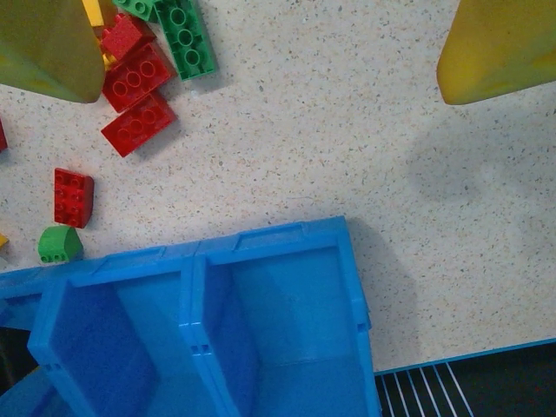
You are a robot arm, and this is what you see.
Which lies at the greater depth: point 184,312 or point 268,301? The farther one is point 268,301.
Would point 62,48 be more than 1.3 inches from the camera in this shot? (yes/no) Yes
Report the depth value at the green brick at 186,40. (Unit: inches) The green brick at 186,40 sits about 11.4 inches away.
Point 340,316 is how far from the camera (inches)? 16.8 inches from the camera.
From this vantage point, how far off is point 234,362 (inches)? The depth is 14.1 inches.
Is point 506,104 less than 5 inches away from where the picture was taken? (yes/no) No
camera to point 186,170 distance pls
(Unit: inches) About 14.0 inches from the camera.
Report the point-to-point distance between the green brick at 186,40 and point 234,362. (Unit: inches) Roughly 12.5 inches in a straight line.
